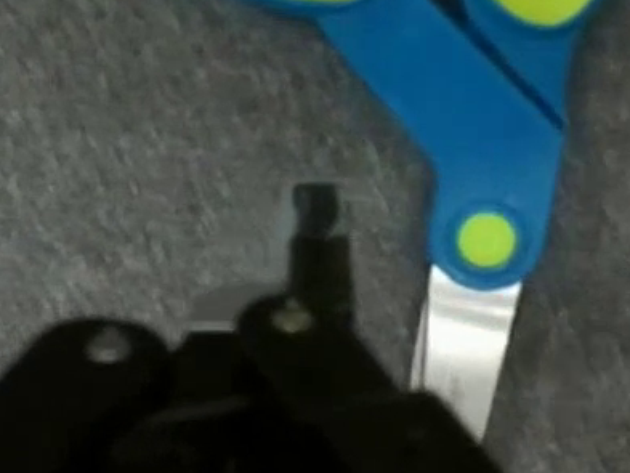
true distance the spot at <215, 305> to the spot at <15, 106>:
5.1 cm.
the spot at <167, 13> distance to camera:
20.6 cm.
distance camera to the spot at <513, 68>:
19.9 cm.
